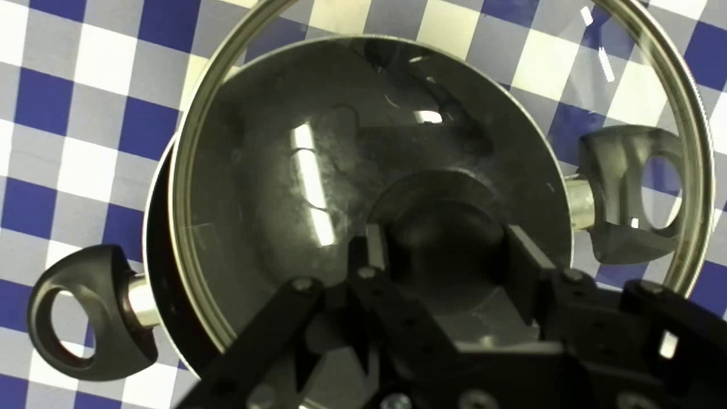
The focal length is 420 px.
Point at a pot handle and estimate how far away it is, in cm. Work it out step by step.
Position in the image: (94, 273)
Edges: (67, 256), (104, 380)
Size in pixels = √((104 - 67)² + (380 - 256)²) = 129 px
Actual size ≈ 7.7 cm
Depth = focal length · actual size / size in pixels = 420 · 7.7 / 129 = 25.1 cm
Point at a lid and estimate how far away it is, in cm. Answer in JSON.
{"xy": [382, 108], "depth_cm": 19.6}
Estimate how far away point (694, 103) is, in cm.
18.3
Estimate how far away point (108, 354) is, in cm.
24.2
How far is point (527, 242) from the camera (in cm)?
14.9
